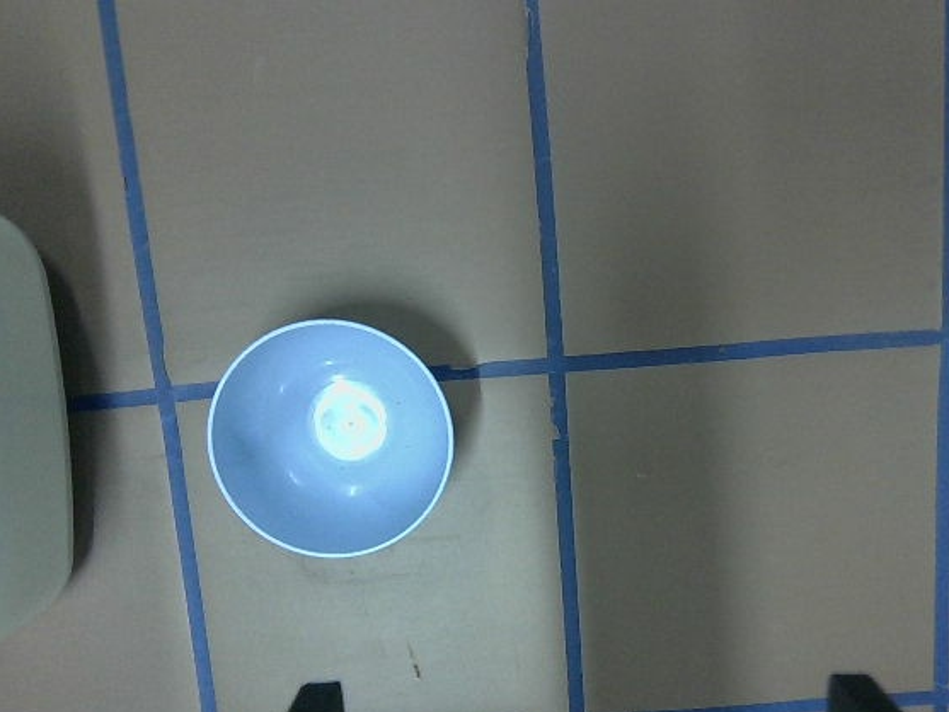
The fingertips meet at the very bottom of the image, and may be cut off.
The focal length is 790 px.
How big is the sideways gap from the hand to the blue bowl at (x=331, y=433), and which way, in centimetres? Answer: I'd say 13.4 cm left.
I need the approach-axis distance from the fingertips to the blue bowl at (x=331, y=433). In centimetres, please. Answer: 34.1 cm ahead.
